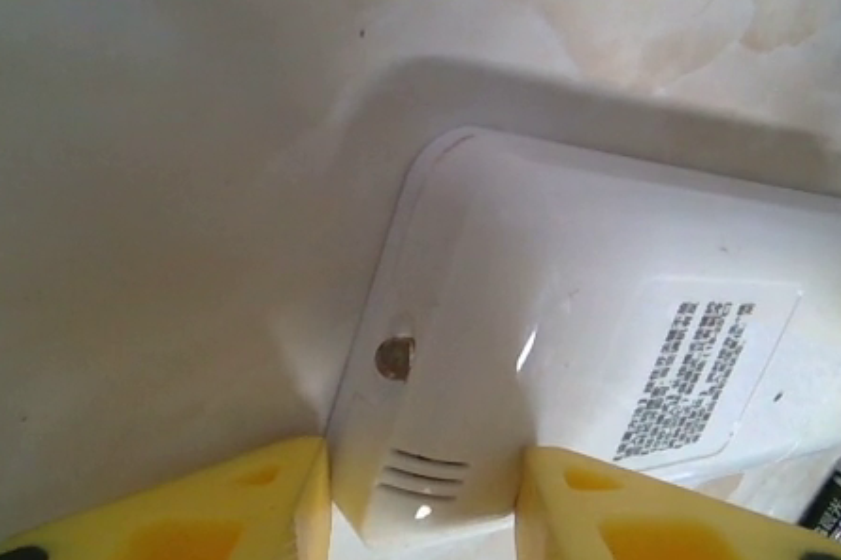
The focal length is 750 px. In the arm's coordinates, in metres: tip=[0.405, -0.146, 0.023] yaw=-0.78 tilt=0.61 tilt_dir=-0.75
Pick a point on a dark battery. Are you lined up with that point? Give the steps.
Dark battery: at (840, 498)
Going straight down, the gripper lands at: (421, 474)
Error right in the image ≈ 0.154 m
Error up in the image ≈ -0.100 m
Image right, in the arm's axes = (cos(yaw), sin(yaw)) = (cos(-0.78), sin(-0.78)) = (0.711, -0.703)
Image up, in the arm's axes = (-sin(yaw), cos(yaw)) = (0.703, 0.711)
Move = error right × image right + error up × image up = 0.154 × (0.711, -0.703) + (-0.100) × (0.703, 0.711) = (0.039, -0.179) m
Goal = tip + move = (0.405, -0.146) + (0.039, -0.179) = (0.444, -0.325) m
Length of the move = √(0.039² + (-0.179)²) = 0.183 m
Lined up (within 0.02 m)? 0.183 ≥ 0.02, so no
